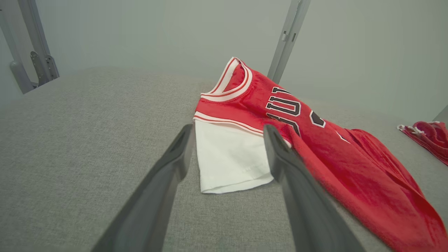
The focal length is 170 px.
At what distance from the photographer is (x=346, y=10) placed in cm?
64.7

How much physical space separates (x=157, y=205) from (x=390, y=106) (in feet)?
4.051

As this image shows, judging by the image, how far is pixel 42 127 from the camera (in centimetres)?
22.3

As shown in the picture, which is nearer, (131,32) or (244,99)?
(244,99)

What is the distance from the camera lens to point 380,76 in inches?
31.08

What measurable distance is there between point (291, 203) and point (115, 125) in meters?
0.260

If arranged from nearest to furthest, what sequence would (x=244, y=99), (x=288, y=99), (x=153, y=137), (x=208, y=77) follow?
(x=153, y=137) → (x=288, y=99) → (x=244, y=99) → (x=208, y=77)

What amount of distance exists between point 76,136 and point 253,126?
25.1cm

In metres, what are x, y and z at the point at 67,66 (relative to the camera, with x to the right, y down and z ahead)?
(-0.716, -0.248, 0.754)

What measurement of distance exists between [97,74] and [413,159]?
69.4cm

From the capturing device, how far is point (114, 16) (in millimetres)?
650

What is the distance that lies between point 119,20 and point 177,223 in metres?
0.788

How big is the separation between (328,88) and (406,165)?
2.001 ft

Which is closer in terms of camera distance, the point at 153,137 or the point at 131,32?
the point at 153,137

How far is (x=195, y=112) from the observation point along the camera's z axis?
286 millimetres

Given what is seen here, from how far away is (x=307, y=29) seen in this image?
689 mm

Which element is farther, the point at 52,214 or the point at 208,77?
the point at 208,77

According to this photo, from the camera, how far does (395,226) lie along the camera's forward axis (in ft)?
0.607

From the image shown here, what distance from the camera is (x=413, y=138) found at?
0.398 meters

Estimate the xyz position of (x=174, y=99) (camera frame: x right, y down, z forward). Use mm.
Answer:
(-96, -41, 334)

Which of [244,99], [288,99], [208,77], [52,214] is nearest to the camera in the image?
[52,214]

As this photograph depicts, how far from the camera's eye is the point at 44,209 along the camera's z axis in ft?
0.494

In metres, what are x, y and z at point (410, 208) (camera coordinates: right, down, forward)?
(0.226, 0.107, 0.192)
